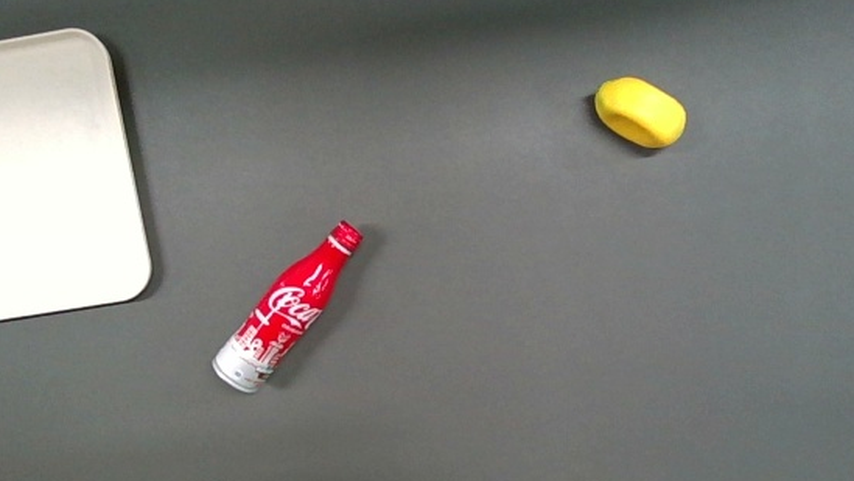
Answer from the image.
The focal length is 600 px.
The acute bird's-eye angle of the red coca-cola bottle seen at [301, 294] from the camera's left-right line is 50 deg.
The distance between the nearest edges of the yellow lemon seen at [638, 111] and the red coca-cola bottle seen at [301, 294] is 24.6 centimeters.
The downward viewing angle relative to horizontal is 89 deg.
